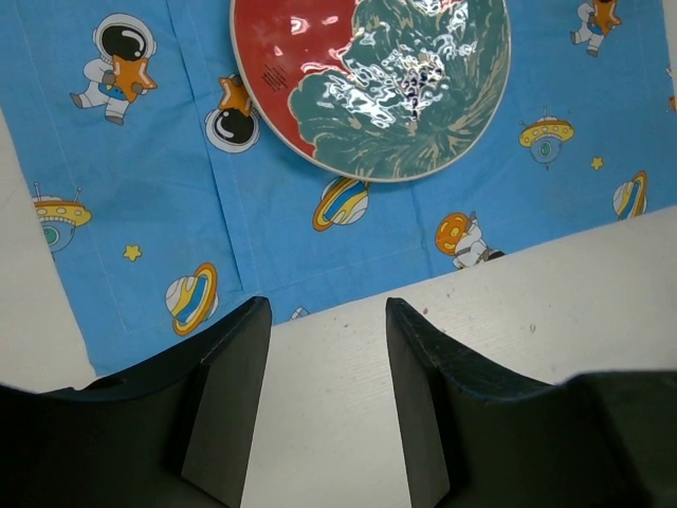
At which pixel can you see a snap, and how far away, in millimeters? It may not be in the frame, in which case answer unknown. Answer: unknown
